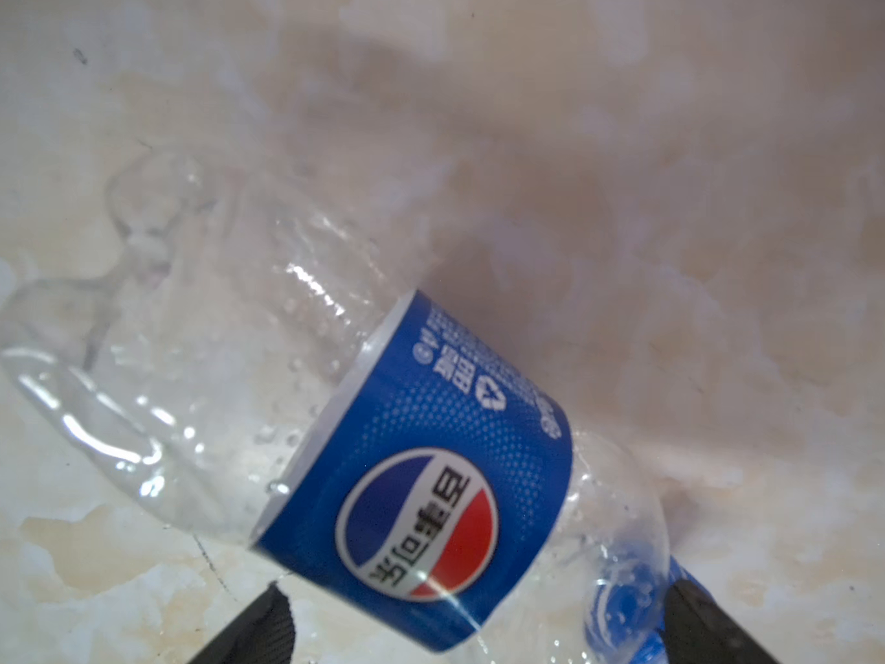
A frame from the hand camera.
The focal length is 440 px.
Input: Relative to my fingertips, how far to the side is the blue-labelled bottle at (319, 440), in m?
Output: Left by 0.024 metres.
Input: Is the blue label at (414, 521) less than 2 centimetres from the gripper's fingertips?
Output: No.
